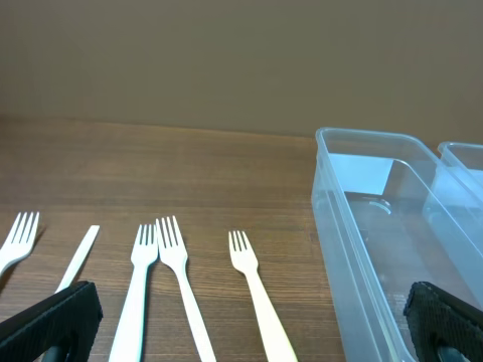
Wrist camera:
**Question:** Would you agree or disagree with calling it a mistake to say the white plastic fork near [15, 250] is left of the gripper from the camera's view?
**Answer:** disagree

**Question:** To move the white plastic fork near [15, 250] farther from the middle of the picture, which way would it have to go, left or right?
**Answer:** left

